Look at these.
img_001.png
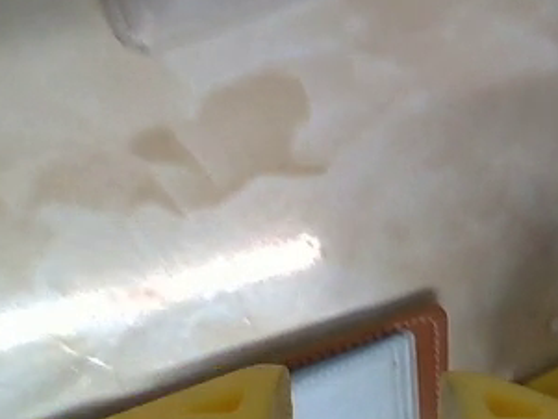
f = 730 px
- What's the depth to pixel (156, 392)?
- around 0.177 m
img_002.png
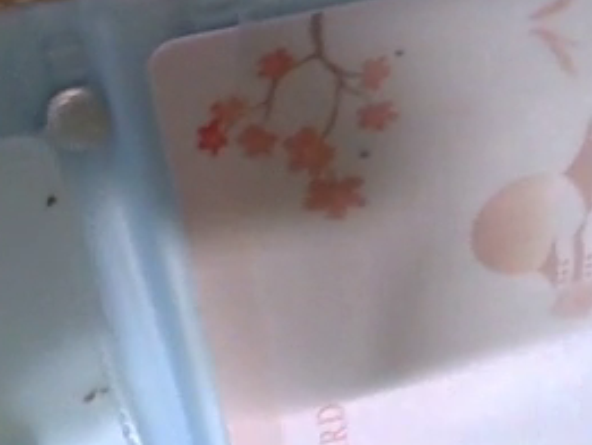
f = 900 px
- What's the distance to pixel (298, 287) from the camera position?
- around 0.098 m
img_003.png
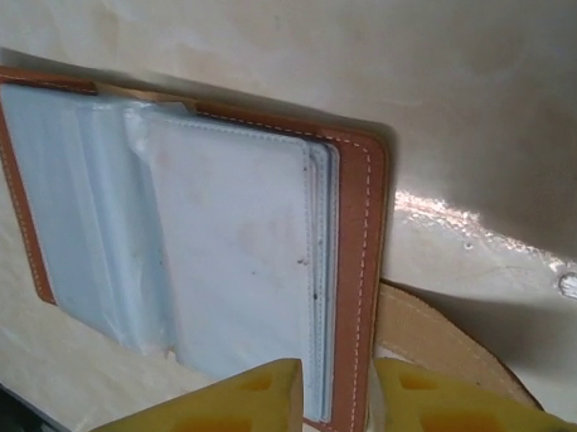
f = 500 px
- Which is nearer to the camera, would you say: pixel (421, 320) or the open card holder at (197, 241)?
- pixel (421, 320)
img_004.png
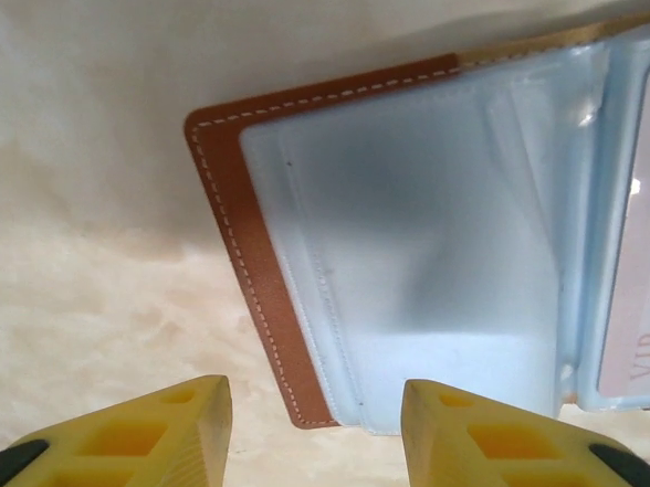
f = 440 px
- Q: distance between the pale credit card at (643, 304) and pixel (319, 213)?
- around 0.077 m
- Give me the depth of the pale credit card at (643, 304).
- around 0.100 m
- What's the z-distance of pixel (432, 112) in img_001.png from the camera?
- around 0.179 m
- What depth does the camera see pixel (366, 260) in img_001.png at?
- around 0.187 m
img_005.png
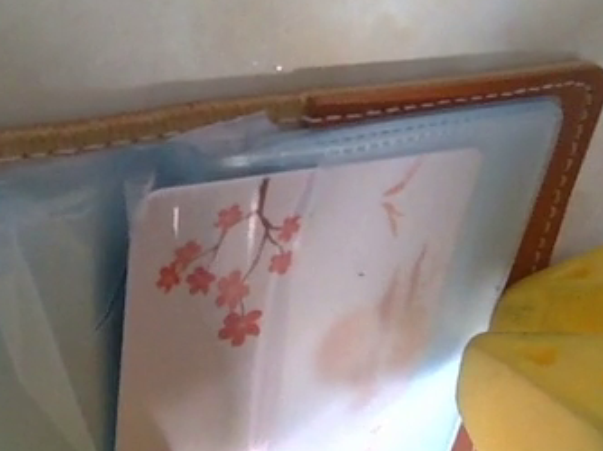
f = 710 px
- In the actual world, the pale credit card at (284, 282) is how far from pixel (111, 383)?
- around 0.024 m
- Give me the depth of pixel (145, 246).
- around 0.072 m
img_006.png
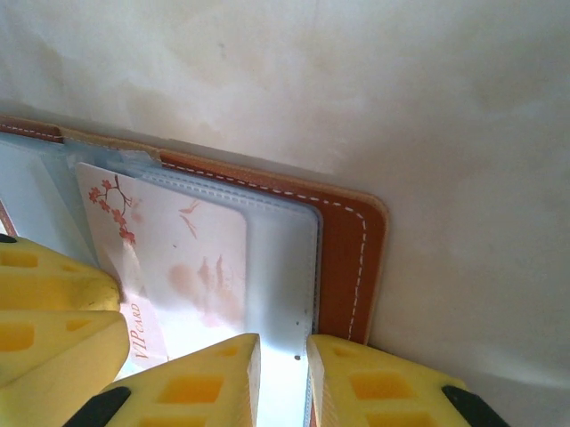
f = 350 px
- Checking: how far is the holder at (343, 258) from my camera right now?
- around 0.075 m
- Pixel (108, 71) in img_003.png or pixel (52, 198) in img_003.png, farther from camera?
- pixel (52, 198) in img_003.png
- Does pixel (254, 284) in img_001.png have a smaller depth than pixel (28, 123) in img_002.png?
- no
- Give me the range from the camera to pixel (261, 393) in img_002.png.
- around 0.107 m
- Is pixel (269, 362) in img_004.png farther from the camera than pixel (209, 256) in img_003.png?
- no
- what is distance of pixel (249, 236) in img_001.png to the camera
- around 0.171 m
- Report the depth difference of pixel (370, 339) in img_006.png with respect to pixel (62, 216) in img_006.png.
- around -0.035 m
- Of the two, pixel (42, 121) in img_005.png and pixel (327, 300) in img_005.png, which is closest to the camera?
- pixel (42, 121) in img_005.png
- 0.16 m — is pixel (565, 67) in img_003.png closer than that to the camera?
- yes
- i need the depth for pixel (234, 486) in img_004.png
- around 0.184 m
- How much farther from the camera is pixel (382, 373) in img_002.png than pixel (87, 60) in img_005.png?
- 0.038 m
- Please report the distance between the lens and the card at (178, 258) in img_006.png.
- around 0.097 m
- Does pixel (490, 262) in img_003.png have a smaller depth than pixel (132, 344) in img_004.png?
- yes
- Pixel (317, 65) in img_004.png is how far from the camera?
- around 0.091 m
